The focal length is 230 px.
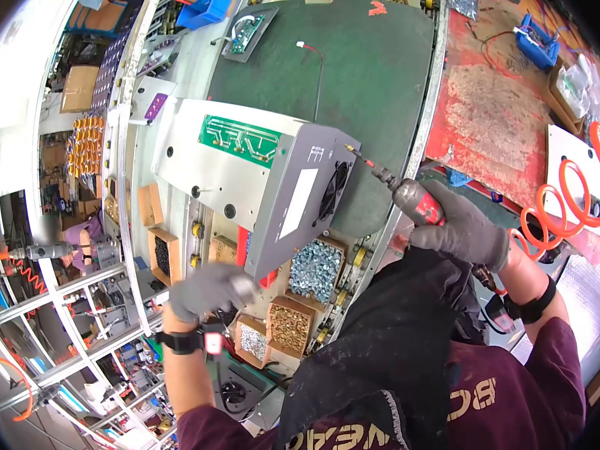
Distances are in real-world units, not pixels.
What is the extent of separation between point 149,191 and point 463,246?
1.053 meters

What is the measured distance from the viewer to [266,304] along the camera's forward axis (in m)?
0.811

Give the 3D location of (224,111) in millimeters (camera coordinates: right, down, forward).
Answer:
(-136, -209, 371)

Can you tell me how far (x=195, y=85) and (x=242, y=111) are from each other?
48.9 centimetres

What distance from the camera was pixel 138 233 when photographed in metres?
1.031

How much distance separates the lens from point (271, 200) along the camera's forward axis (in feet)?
0.699

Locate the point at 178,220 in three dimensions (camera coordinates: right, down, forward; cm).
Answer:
(-47.2, -1.9, 81.0)

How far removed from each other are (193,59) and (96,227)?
156.9cm

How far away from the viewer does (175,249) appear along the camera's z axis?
2.717 feet

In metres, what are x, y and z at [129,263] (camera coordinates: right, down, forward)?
(-0.547, 0.120, 0.586)

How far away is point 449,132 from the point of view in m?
0.378

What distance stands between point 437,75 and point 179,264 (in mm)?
1042

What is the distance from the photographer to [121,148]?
432mm

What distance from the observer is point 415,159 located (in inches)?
16.40

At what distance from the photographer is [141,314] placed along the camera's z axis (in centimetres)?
69.0

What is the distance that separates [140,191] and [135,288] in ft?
1.525

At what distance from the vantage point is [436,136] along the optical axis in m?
0.390

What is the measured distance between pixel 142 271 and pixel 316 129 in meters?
1.121
